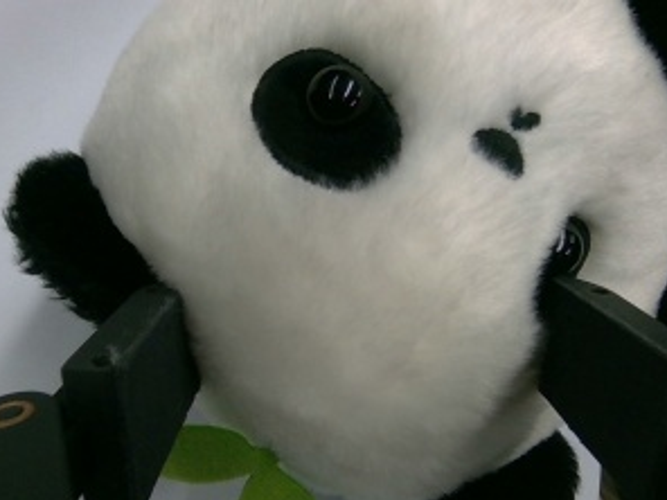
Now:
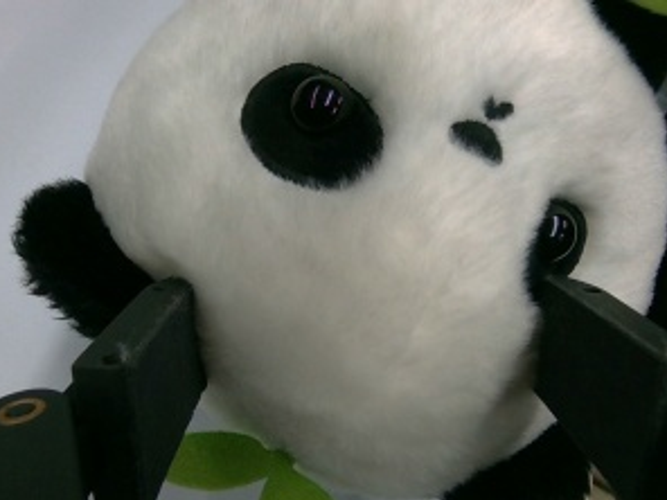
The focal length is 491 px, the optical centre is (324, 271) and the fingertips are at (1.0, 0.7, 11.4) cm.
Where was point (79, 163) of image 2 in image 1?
[76, 132]
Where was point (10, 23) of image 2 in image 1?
out of view
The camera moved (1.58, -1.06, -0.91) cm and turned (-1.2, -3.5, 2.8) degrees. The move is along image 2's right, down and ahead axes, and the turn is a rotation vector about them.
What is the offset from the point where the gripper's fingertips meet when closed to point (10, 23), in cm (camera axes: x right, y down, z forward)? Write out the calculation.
Match in image 1: out of view, so can't triangulate
Estimated depth ~ 22.3 cm
Right of the camera ~ -14.5 cm
Down from the camera ~ -11.4 cm
From the fingertips = (right, down, depth) - fingertips = (-14.5, -11.4, 22.3) - (1.0, 0.7, 11.4) = (-15.5, -12.1, 10.9) cm
Between the fingers? no
